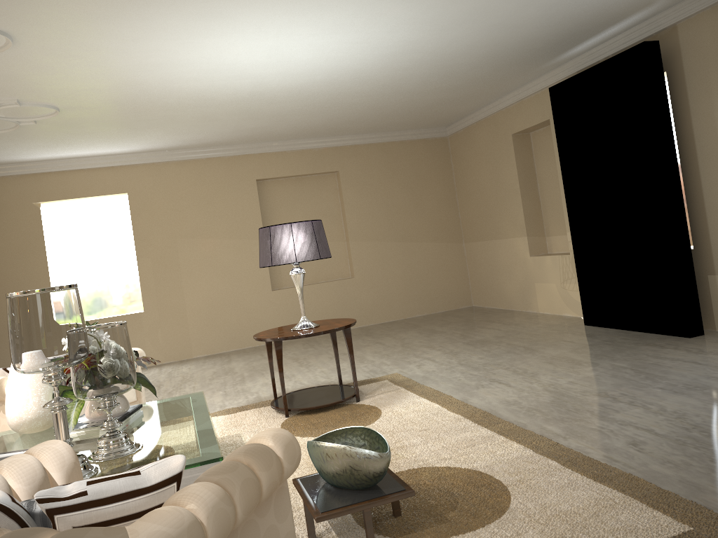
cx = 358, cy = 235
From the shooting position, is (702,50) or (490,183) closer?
(702,50)

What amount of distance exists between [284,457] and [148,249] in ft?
19.3

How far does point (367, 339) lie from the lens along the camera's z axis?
654 centimetres

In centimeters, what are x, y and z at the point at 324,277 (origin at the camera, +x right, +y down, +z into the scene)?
(-43, 52, 768)

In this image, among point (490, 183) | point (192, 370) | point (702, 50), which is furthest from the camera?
point (490, 183)

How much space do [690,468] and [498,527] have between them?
0.81 metres

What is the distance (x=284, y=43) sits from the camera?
13.4 ft

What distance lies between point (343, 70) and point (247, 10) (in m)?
1.50

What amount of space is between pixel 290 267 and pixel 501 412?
15.0 feet

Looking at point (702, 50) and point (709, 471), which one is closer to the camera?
point (709, 471)

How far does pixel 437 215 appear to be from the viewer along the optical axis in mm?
8017

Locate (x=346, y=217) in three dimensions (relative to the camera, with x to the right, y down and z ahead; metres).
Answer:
(-0.15, -0.23, 7.66)

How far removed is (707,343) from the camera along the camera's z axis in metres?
4.17

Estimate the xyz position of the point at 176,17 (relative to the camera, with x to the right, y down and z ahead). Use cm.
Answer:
(-100, -120, 340)

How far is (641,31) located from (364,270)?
4.12 meters

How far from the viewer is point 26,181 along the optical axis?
6.63m

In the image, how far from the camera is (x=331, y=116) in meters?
6.48

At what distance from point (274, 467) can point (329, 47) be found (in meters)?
3.38

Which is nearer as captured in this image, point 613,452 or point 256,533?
point 256,533

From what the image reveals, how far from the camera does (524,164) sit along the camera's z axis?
6724 mm

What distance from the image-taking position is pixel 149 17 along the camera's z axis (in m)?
3.35

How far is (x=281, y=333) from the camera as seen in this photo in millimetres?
3942

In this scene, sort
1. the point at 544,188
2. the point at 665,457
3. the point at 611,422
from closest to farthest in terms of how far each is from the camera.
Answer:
1. the point at 665,457
2. the point at 611,422
3. the point at 544,188
